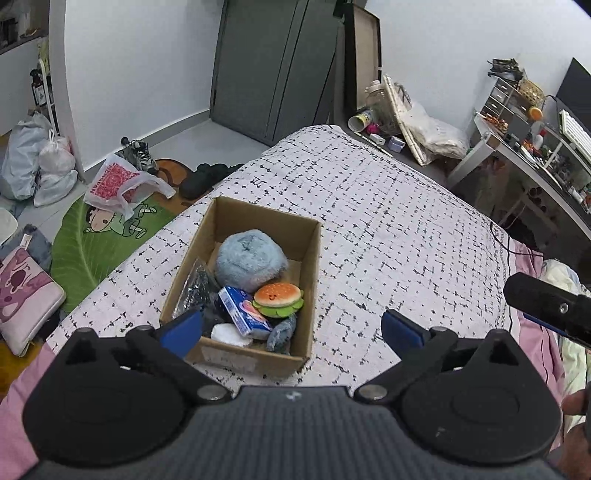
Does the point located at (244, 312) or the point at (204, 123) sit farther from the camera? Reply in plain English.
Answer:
Of the point located at (244, 312) and the point at (204, 123), the one with the larger depth is the point at (204, 123).
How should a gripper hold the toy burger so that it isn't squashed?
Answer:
Gently, by its sides
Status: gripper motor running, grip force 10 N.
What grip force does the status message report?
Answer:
The reported grip force is 10 N.
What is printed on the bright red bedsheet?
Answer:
The sheet is white, with black markings
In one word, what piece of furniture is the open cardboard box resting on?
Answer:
Bed
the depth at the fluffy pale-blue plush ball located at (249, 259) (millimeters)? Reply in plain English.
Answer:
Along the camera's viewing axis, the fluffy pale-blue plush ball located at (249, 259) is 332 mm out.
